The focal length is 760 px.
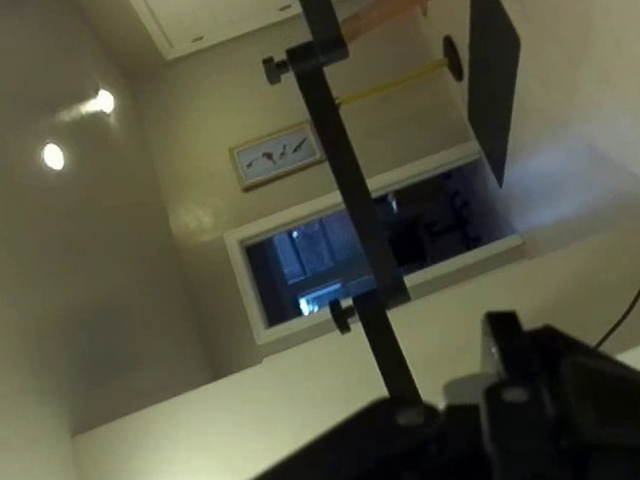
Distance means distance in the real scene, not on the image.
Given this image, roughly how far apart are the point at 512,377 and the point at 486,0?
14.112 feet

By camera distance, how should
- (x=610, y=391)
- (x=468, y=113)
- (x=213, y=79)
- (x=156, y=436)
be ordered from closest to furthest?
1. (x=610, y=391)
2. (x=156, y=436)
3. (x=468, y=113)
4. (x=213, y=79)

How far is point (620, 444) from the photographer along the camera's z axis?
0.105 metres

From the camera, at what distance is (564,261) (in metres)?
2.911

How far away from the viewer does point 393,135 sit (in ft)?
18.564

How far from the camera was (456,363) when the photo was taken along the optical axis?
2642mm

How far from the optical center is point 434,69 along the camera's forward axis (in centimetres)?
546.3

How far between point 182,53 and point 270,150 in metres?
1.115

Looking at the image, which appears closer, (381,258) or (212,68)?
(381,258)

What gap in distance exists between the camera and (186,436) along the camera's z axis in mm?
2588

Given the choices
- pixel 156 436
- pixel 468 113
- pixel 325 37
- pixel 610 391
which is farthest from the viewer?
pixel 468 113

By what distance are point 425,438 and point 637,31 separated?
2.849m

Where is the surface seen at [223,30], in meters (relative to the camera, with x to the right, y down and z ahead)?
(-0.740, -1.636, 6.083)

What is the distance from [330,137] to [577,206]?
11.619 ft

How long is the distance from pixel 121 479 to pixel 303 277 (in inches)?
119.49

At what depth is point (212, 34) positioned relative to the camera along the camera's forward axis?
6082 millimetres

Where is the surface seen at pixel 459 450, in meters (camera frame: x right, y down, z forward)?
(0.022, 0.034, 0.119)

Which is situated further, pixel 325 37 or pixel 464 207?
pixel 464 207

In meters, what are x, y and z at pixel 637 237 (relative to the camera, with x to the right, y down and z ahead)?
(1.271, -0.011, 2.919)

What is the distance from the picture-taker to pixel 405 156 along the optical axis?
5.601 meters

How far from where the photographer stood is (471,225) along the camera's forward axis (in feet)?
18.421

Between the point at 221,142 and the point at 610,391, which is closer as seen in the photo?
the point at 610,391

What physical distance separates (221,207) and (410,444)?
18.642 ft
